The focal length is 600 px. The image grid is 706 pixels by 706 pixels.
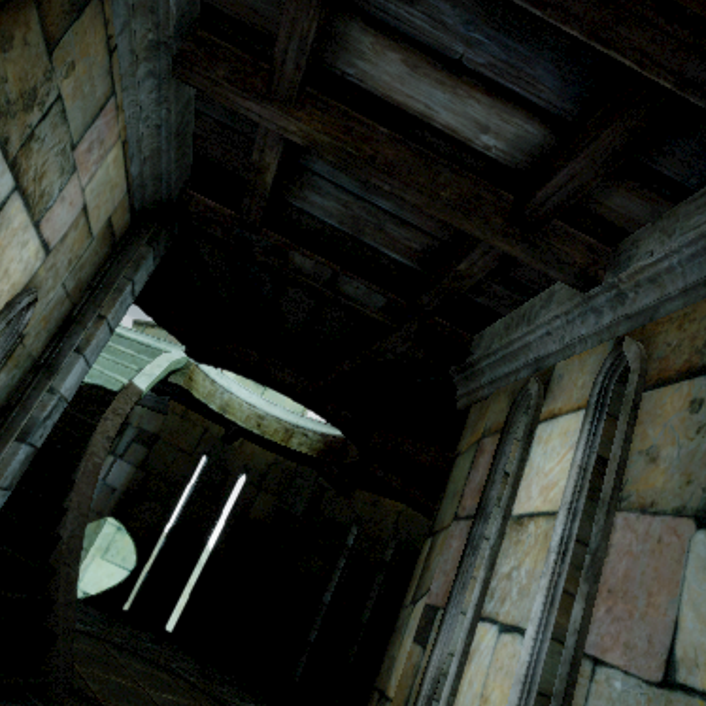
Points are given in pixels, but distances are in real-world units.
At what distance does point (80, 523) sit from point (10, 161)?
554cm

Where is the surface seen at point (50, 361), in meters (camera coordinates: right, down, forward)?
(-2.26, 0.05, 4.37)

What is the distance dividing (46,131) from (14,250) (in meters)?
0.69

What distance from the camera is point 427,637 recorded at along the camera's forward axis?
4.09 m

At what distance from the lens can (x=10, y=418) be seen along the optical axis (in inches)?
165

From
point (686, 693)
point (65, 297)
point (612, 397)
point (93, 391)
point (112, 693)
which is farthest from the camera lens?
point (93, 391)

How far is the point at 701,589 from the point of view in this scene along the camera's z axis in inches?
91.3

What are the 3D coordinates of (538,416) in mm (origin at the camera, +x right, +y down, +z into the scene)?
(1205, 400, 4079)

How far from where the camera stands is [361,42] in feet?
10.4

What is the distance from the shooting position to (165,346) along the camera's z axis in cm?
1039

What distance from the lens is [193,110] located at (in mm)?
4184

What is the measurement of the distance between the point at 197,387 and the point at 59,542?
3.74 m

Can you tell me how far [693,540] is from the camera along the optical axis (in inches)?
96.5

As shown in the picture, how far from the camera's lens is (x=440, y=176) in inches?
143

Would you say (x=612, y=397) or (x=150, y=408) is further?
(x=150, y=408)

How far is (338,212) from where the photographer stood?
4.65 metres

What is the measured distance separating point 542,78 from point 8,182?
103 inches

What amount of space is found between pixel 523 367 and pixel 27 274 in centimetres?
344

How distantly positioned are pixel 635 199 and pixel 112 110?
119 inches

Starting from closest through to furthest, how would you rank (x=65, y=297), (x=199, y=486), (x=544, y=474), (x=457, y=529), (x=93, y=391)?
(x=544, y=474), (x=65, y=297), (x=457, y=529), (x=93, y=391), (x=199, y=486)

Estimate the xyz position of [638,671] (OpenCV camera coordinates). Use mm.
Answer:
(1062, 1183, 2409)

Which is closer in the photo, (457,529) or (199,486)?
(457,529)

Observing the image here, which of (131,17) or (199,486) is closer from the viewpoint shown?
(131,17)
